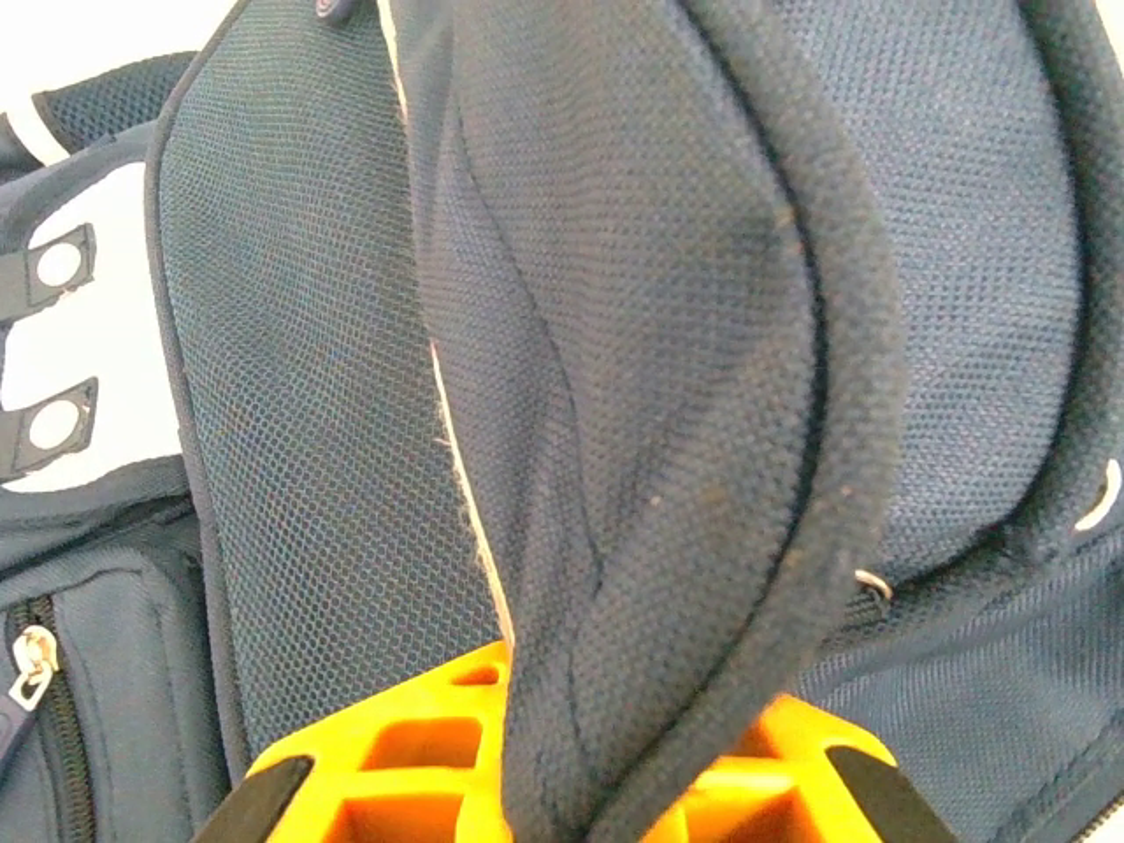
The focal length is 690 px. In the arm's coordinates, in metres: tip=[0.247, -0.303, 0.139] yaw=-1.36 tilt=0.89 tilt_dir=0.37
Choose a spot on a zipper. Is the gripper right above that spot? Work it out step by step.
Zipper: pixel (32, 633)
Going straight down, the gripper lands at: (560, 666)
Offset right in the picture ≈ -0.146 m
Offset up in the picture ≈ 0.013 m
Picture right, in the arm's axes = (cos(yaw), sin(yaw)) = (cos(-1.36), sin(-1.36)) = (0.209, -0.978)
Picture up, in the arm's axes = (-sin(yaw), cos(yaw)) = (0.978, 0.209)
Move = offset right × picture right + offset up × picture up = -0.146 × (0.209, -0.978) + 0.013 × (0.978, 0.209) = (-0.018, 0.146) m
Goal = tip + move = (0.247, -0.303) + (-0.018, 0.146) = (0.229, -0.157) m
Distance to move = √((-0.018)² + 0.146²) = 0.147 m
Lined up (within 0.02 m)? 0.147 ≥ 0.02, so no
